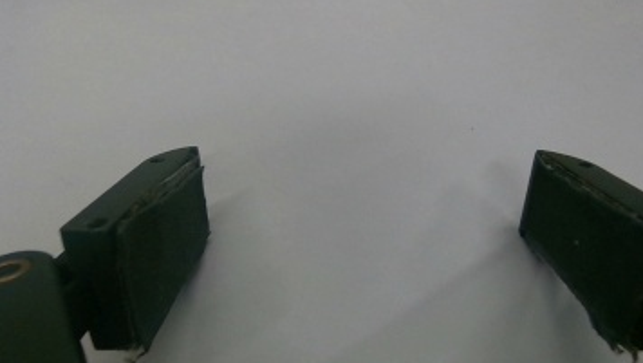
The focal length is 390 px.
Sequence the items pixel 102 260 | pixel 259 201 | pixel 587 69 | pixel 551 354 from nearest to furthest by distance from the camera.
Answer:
1. pixel 102 260
2. pixel 551 354
3. pixel 259 201
4. pixel 587 69

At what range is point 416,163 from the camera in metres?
0.116

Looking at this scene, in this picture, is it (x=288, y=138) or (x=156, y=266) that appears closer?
(x=156, y=266)

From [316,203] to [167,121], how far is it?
5.7cm

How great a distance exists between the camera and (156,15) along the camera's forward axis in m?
0.157

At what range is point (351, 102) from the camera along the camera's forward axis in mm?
130

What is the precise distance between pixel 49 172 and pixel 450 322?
0.118 metres

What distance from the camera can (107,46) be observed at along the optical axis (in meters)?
0.147

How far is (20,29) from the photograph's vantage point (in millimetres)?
153

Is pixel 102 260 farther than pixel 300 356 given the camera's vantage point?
No

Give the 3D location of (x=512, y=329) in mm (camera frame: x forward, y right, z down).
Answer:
(90, 45, 35)

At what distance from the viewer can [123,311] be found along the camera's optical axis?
2.53 inches

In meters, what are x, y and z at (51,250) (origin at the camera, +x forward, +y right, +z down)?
(0.103, -0.069, 0.018)

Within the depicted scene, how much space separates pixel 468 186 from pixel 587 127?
0.162 feet

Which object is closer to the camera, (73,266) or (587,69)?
(73,266)

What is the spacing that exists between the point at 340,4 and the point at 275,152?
0.079 meters

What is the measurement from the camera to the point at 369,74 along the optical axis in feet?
0.449

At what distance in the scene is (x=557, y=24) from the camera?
15.2 centimetres

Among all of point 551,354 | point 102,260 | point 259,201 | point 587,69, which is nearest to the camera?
point 102,260

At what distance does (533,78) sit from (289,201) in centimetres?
9.7

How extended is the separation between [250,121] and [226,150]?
0.013 metres

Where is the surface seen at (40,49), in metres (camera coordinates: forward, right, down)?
(0.147, -0.102, -0.048)

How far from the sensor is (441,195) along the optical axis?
110 millimetres
